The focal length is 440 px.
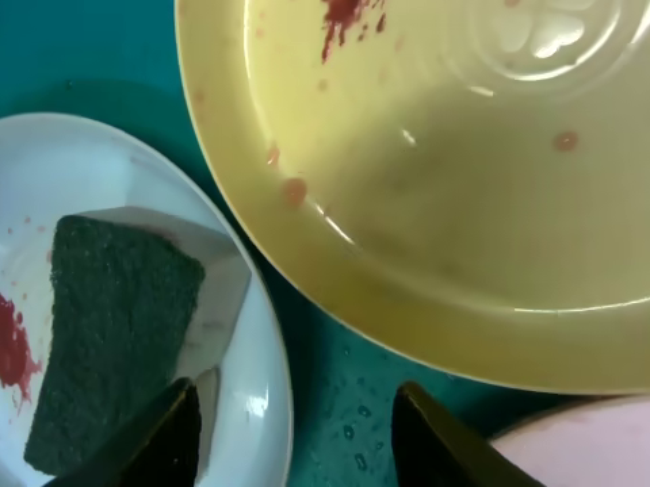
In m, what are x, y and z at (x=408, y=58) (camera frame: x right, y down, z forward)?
(0.023, -0.051, 0.122)

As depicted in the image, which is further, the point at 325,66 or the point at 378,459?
the point at 378,459

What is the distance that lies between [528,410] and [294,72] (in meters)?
0.122

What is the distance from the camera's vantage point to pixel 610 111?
11.3cm

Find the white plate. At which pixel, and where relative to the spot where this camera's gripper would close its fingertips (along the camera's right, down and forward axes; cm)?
(623, 453), offset (8.8, 2.3, 3.0)

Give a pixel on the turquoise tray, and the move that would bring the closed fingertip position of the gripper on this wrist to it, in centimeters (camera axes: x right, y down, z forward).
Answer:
(54, 54), offset (-9.7, -10.7, 6.6)

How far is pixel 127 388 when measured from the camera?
131 mm

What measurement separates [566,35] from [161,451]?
0.421 ft

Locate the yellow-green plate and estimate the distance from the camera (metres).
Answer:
(515,190), 0.123 metres

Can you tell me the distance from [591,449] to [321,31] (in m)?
0.139

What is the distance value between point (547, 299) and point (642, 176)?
0.125 feet

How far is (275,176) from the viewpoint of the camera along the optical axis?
0.448 feet

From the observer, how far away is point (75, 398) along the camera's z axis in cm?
13.6

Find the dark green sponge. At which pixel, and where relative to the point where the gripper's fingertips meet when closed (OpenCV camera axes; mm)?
(115, 332), offset (-57, -7, 35)

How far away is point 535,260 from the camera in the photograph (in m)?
0.124

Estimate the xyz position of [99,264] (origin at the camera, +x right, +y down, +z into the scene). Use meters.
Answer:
(-0.068, 0.006, 0.128)

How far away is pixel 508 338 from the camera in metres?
0.123

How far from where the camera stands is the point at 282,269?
12.4cm

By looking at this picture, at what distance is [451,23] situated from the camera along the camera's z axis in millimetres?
117

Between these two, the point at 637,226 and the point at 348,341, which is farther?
the point at 348,341

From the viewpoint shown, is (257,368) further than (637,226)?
Yes
